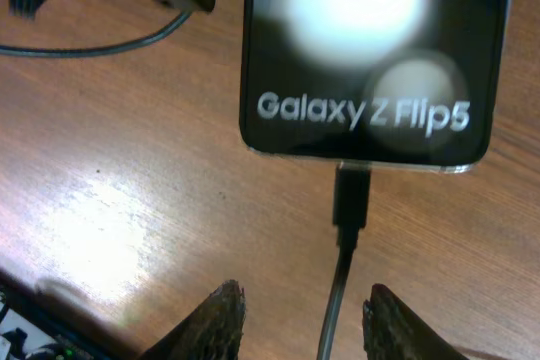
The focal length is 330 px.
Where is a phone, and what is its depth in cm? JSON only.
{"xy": [371, 71], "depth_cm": 8.9}
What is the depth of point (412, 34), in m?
0.088
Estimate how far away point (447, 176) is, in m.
0.267
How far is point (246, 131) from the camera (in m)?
0.096
